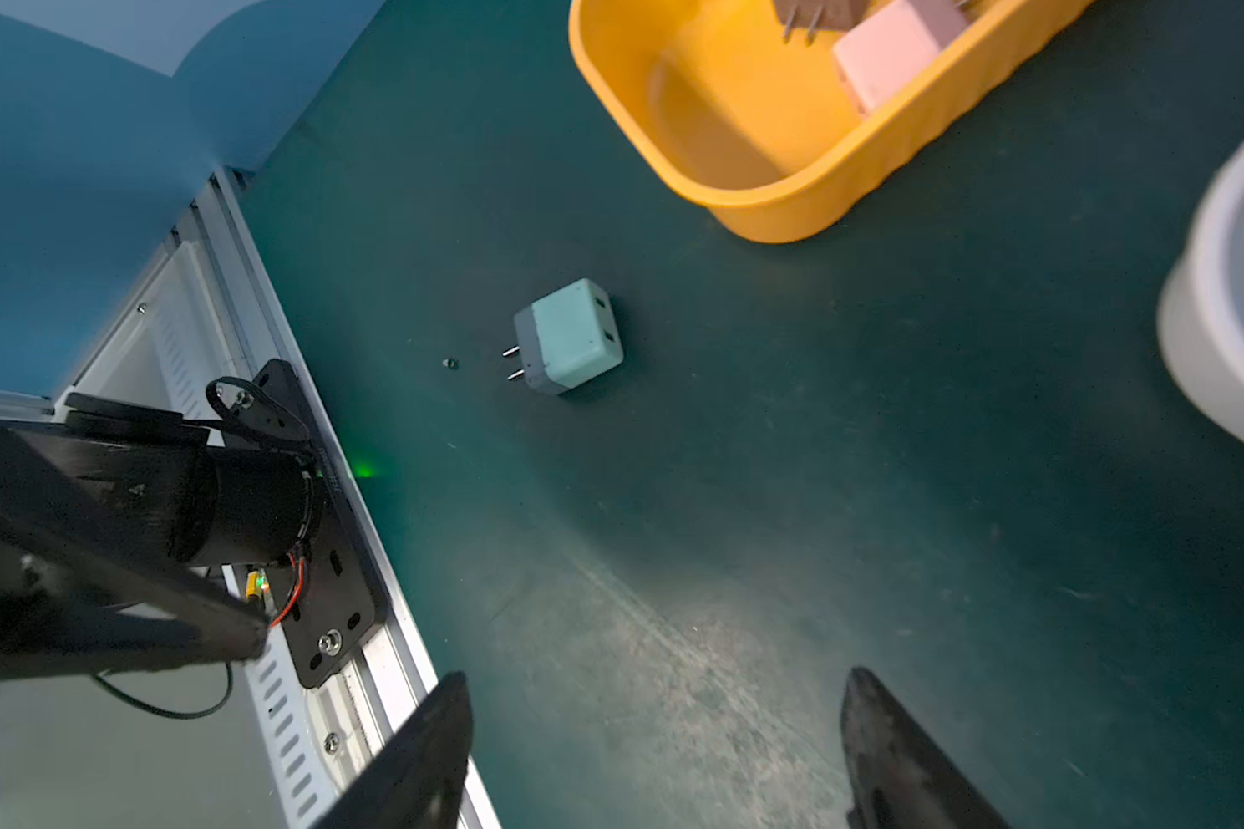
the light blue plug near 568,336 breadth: 0.051 m.
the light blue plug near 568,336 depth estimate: 0.272 m.
